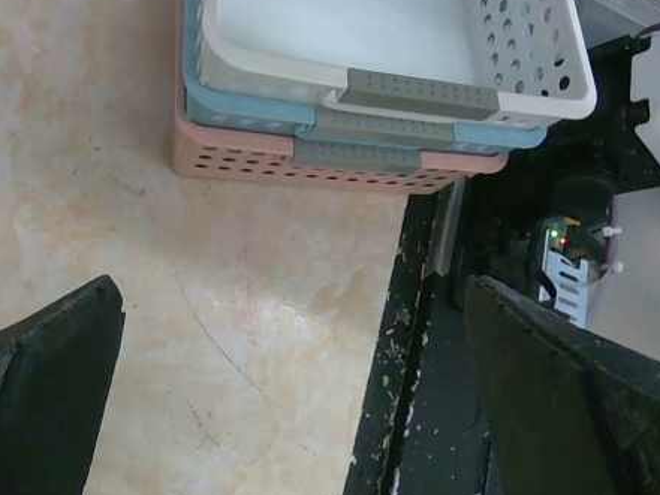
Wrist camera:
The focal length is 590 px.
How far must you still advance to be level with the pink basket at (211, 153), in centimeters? 14.9 centimeters from the fingertips.
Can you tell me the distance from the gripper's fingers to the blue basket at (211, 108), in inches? The blue basket at (211, 108) is 5.6 inches away.
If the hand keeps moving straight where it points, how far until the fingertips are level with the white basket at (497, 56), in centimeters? Approximately 24.3 centimeters.
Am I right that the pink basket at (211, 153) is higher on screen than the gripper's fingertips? Yes.
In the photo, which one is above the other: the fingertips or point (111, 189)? In the photo, point (111, 189) is above the fingertips.
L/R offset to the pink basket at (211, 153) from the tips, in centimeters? Looks like 4.5 centimeters to the left.
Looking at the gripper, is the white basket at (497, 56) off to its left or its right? Right!
